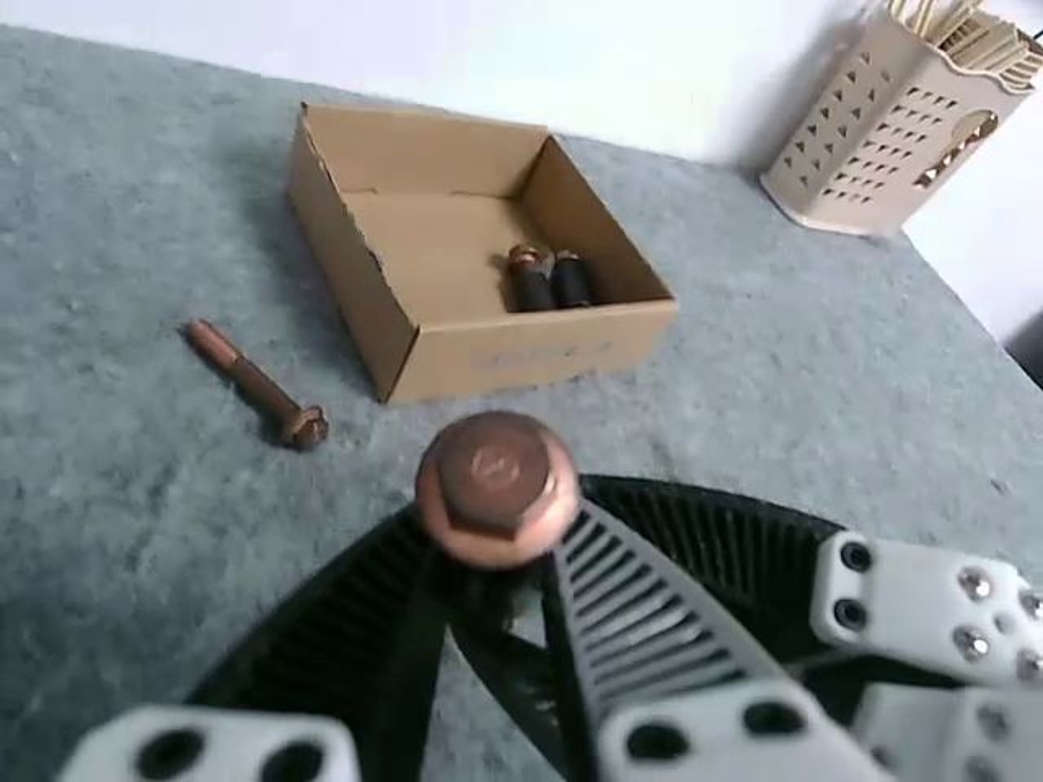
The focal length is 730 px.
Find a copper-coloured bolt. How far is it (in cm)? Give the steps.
Position in the image: (497, 481)
Opposite edges: (416, 490), (579, 490)
Size in the image = 579 - 416 = 163 px
Real size ≈ 2.5 cm
Distance = focal length * real size / size in the image = 730 * 2.5 / 163 = 11.2 cm
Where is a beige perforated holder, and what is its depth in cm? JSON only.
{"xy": [903, 114], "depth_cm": 59.4}
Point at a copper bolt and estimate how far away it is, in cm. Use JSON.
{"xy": [302, 424], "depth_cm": 29.3}
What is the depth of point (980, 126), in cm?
62.9
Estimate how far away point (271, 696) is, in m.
0.082
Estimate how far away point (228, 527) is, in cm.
26.8
